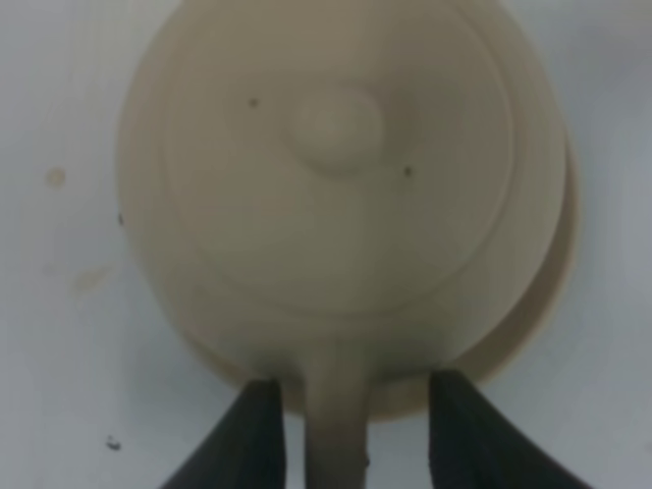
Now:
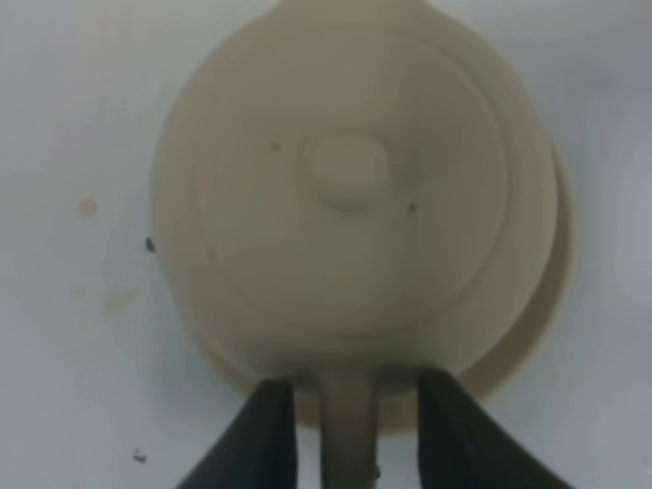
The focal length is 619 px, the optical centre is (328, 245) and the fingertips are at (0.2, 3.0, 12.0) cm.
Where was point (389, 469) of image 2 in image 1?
[378, 457]
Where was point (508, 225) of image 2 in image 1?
[512, 197]
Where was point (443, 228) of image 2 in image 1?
[442, 200]
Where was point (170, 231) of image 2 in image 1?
[139, 202]
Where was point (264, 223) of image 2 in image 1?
[244, 193]
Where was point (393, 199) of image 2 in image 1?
[387, 167]
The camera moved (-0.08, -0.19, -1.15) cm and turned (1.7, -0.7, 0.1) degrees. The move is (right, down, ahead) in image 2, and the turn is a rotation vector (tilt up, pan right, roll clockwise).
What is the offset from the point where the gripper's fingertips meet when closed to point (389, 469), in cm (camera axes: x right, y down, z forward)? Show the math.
Match in image 1: (378, 457)
Lens distortion: small
With the camera's turn undone = (378, 457) rotated by (-1.7, 0.7, -0.1) degrees = (387, 478)
Disparity in y = 478 - 469 = 9 px, too small to triangulate
Depth by eye: about 16.4 cm
Right of the camera = (x - centre x) * depth / focal length = (389 - 328) * 16.4 / 619 = 1.6 cm
Down from the camera = (y - centre y) * depth / focal length = (469 - 245) * 16.4 / 619 = 5.9 cm
From the fingertips = (right, down, depth) - fingertips = (1.6, 5.9, 16.4) - (0.2, 3.0, 12.0) = (1.4, 2.9, 4.4) cm
Between the fingers? no
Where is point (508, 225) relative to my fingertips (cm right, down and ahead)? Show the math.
Match in image 1: (512, 197)
Lens distortion: small
With the camera's turn undone = (512, 197) rotated by (-1.7, 0.7, -0.1) degrees = (520, 215)
Disparity in x = 520 - 508 = 12 px
Pixels from centre = 520 - 328 = 192 px
Depth = (focal length * move right - pixels from centre * move ahead) / disparity = (619 * (-0.08) - 192 * (-1.15)) / 12 = (-49.52 - (-220.8)) / 12 = 171.28 / 12 = 14.3 cm
Right of the camera = (x - centre x) * depth / focal length = (508 - 328) * 14.3 / 619 = 4.2 cm
Down from the camera = (y - centre y) * depth / focal length = (225 - 245) * 14.3 / 619 = -0.5 cm
From the fingertips = (right, down, depth) - fingertips = (4.2, -0.5, 14.3) - (0.2, 3.0, 12.0) = (4.0, -3.5, 2.3) cm
Between the fingers? no
